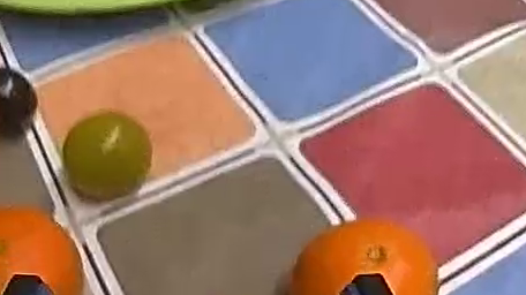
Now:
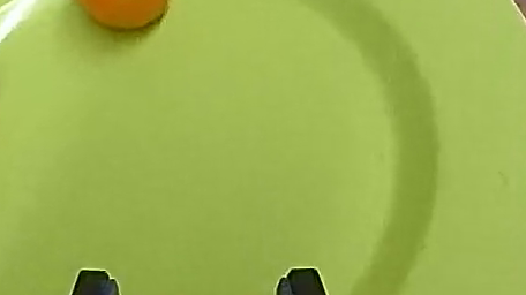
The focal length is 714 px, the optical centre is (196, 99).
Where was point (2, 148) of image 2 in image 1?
out of view
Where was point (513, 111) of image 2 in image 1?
out of view
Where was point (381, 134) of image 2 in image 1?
out of view
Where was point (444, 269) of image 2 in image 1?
out of view
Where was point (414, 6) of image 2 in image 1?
out of view
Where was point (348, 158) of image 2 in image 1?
out of view
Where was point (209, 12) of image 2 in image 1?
out of view
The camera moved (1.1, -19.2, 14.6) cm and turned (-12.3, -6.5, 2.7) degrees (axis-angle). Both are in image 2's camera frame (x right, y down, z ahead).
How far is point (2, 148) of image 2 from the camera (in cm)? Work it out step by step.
Same point in image 1: out of view, so can't triangulate
Depth ≈ 20.9 cm
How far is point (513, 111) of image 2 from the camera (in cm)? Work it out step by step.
Same point in image 1: out of view, so can't triangulate
Depth ≈ 16.9 cm
